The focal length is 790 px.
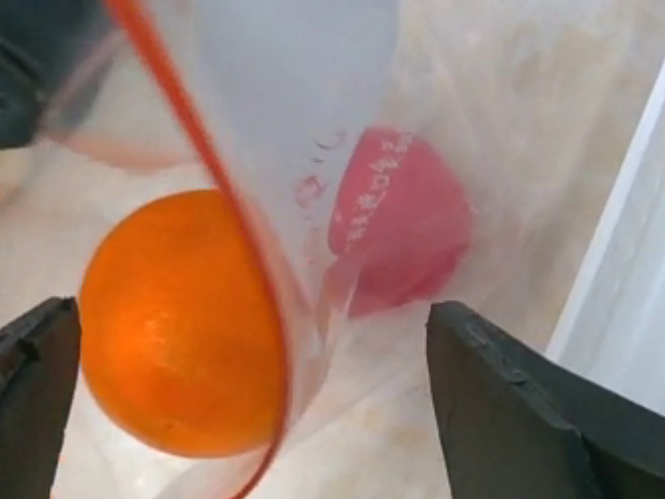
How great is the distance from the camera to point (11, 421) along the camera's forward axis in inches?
4.29

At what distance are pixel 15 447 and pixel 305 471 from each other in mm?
254

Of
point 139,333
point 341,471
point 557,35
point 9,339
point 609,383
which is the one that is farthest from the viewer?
point 557,35

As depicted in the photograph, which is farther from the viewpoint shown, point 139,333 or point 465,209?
point 465,209

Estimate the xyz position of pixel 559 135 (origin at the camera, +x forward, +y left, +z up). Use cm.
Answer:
(36.4, -10.3, 5.2)

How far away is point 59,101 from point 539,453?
104mm

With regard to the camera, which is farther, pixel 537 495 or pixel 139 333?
pixel 139 333

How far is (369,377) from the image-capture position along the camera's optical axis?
0.357 meters

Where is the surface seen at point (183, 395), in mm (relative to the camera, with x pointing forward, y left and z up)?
(202, 39, -38)

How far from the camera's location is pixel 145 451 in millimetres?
377

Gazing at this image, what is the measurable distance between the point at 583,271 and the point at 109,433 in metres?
0.244

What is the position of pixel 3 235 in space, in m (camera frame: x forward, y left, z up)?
(0.442, 0.191, 0.008)

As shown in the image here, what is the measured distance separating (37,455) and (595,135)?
0.300 metres

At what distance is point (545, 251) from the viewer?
13.81 inches

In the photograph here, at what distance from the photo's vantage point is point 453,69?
1.278ft

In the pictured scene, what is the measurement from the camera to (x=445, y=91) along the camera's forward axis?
1.270 ft

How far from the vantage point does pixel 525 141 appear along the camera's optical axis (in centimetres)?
36.8

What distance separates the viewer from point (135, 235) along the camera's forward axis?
0.211 m

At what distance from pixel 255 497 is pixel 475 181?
0.176m

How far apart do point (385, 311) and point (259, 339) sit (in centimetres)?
17.0

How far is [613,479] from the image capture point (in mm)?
78

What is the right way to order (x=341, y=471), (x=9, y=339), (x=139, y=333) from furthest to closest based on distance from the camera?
(x=341, y=471) → (x=139, y=333) → (x=9, y=339)

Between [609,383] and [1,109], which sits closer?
[1,109]
